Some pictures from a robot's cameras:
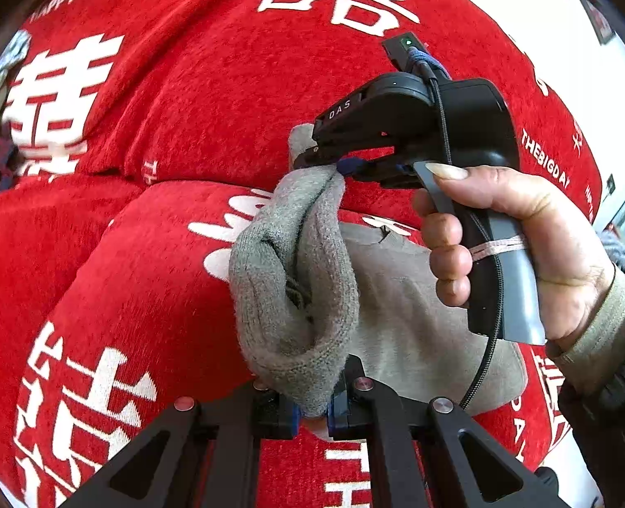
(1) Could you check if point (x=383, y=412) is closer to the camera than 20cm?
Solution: yes
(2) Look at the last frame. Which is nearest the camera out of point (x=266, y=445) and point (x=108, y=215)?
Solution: point (x=266, y=445)
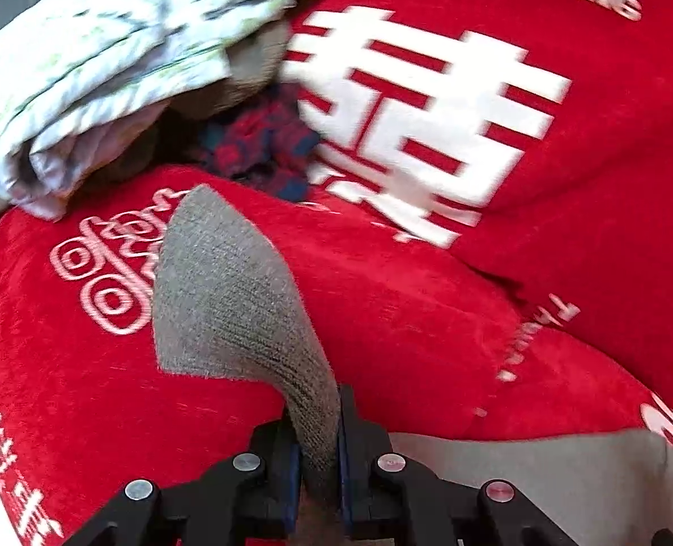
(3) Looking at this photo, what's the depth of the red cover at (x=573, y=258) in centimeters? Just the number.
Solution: 31.4
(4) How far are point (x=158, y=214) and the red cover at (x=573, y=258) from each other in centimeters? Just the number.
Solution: 44.5
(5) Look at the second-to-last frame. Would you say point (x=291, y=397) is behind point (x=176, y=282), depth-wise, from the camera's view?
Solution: no
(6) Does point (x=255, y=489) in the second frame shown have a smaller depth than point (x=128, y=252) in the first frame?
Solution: yes
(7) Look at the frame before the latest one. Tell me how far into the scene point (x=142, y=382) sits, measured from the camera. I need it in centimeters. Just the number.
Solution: 14.5
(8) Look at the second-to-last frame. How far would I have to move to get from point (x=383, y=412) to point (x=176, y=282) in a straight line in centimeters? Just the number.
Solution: 22.4
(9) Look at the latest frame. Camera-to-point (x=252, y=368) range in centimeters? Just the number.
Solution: 8.3
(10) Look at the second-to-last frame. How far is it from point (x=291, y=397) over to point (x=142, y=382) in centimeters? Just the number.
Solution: 15.2
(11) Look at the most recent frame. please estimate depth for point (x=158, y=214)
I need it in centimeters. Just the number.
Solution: 33.6
